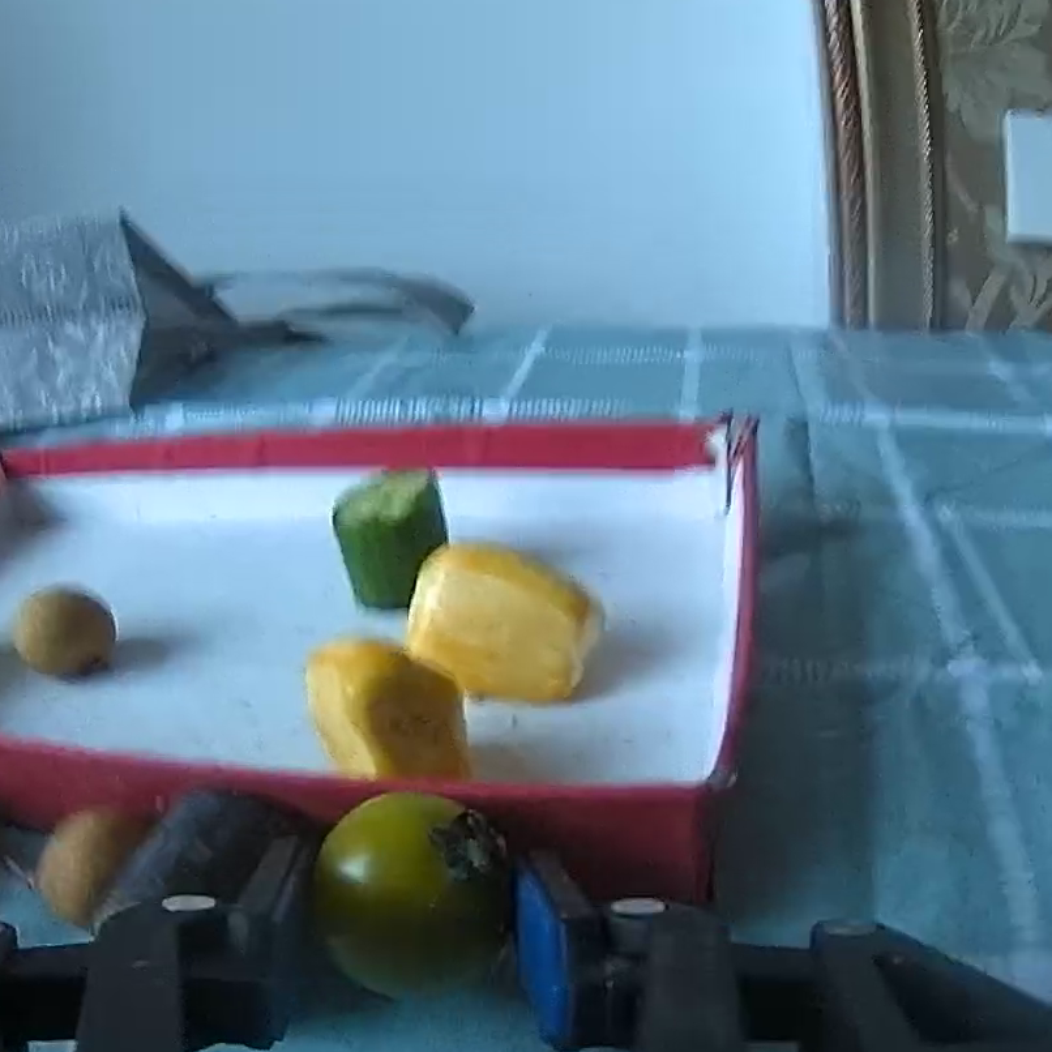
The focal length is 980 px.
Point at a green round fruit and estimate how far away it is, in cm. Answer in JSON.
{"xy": [411, 876], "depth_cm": 12.7}
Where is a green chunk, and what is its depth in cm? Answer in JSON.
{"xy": [389, 522], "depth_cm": 28.0}
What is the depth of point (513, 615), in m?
0.240
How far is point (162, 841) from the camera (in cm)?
17.4
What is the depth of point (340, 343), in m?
0.623
